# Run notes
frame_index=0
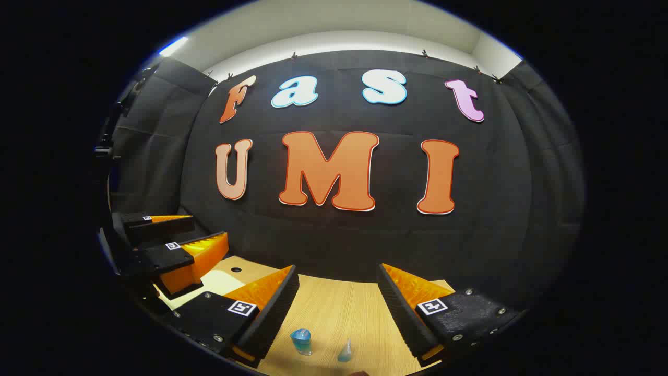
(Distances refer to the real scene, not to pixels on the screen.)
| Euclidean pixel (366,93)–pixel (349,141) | 273 mm |
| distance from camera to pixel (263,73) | 694 mm |
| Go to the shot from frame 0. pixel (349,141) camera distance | 585 mm |
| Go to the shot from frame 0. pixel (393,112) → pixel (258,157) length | 598 mm |
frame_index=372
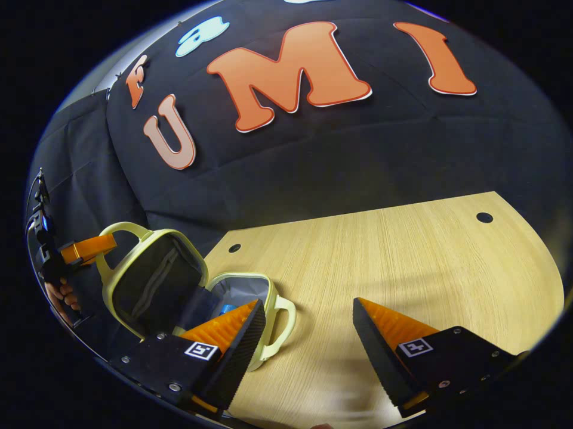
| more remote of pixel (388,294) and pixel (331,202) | pixel (331,202) |
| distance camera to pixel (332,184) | 546 mm |
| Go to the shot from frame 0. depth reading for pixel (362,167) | 577 mm |
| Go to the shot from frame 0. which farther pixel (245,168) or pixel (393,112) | pixel (245,168) |
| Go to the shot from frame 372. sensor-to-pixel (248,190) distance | 641 mm |
